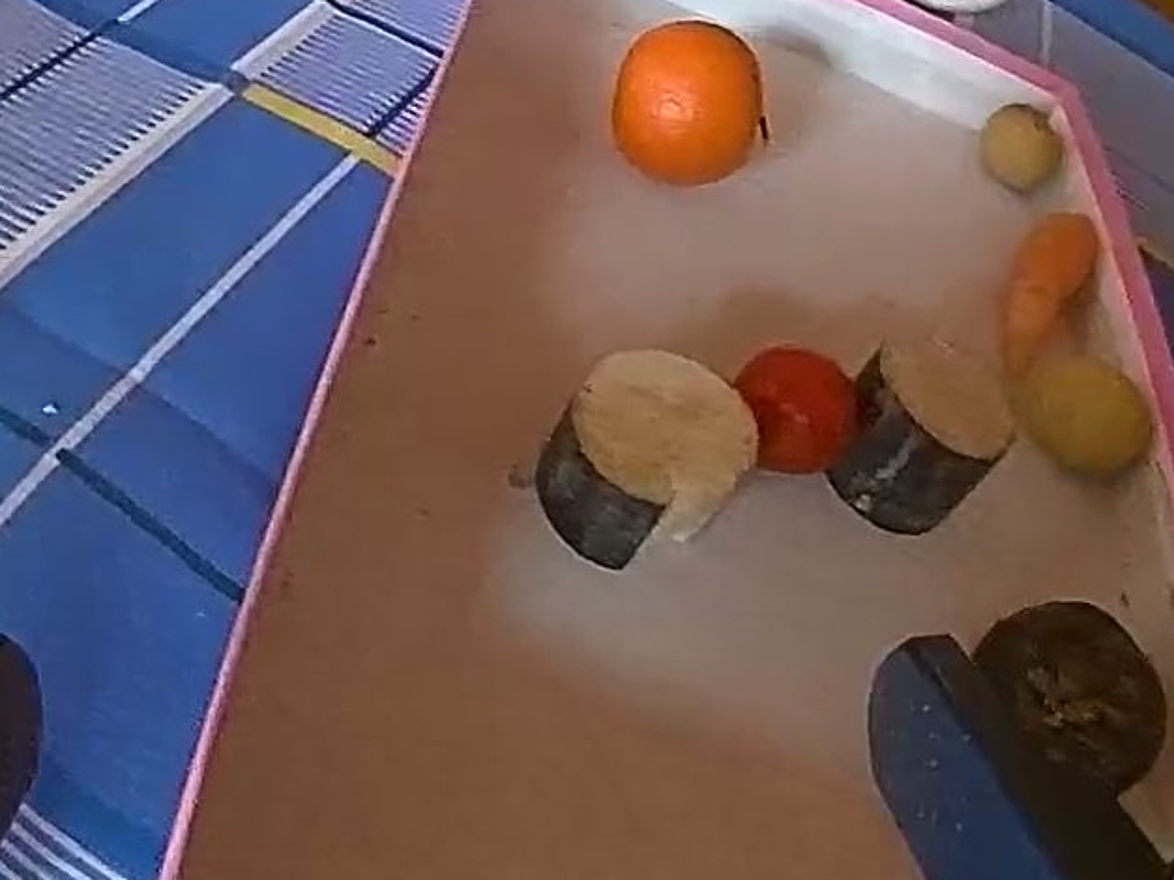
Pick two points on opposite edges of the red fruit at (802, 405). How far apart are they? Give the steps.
Actual size ≈ 2.5 cm
Opposite edges: (786, 346), (820, 471)
Size in the image = sqrt((820 - 786)^2 + (471 - 346)^2) = 130 px
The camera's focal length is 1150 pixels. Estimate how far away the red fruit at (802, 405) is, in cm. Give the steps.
Depth = focal length * actual size / size in the image = 1150 * 2.5 / 130 = 22.1 cm
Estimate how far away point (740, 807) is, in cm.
17.4
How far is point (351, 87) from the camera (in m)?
0.280
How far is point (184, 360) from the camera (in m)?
0.212
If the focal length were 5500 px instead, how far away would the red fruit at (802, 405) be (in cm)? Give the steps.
Depth = focal length * actual size / size in the image = 5500 * 2.5 / 130 = 105.8 cm
